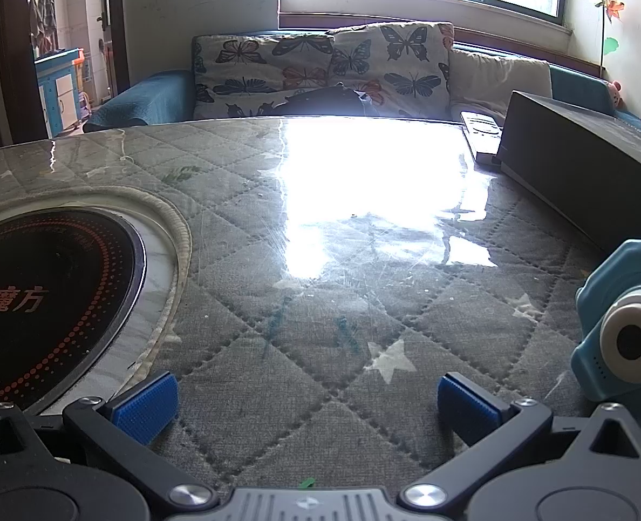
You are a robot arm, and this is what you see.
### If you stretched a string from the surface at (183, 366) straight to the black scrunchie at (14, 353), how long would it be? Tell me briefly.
There isn't a black scrunchie in this view.

### If I'm looking through this camera, how far away is the blue sofa at (139, 96)? Use a full sentence.
Measured from the camera, the blue sofa at (139, 96) is 1285 mm away.

### Can you see whether the grey quilted worktop at (360, 210) or the surface at (319, 56) is farther from the camera? Use a full sentence.
Of the pair the grey quilted worktop at (360, 210) and the surface at (319, 56), the one farther out is the surface at (319, 56).

